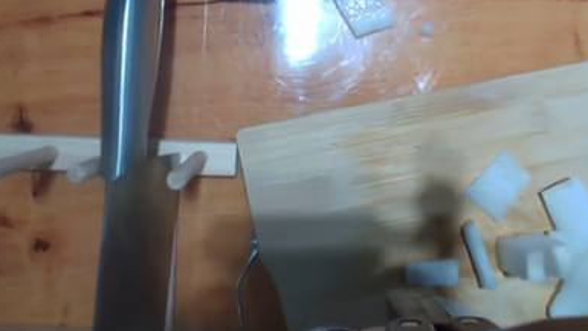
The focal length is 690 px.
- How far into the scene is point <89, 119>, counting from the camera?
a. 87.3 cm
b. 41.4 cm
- b
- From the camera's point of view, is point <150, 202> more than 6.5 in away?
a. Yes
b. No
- a
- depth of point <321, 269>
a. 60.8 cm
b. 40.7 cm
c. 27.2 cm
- b
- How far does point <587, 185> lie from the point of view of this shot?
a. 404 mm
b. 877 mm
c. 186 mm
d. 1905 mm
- a
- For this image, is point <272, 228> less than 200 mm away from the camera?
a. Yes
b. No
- b
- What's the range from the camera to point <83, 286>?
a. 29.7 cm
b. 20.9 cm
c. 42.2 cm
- c
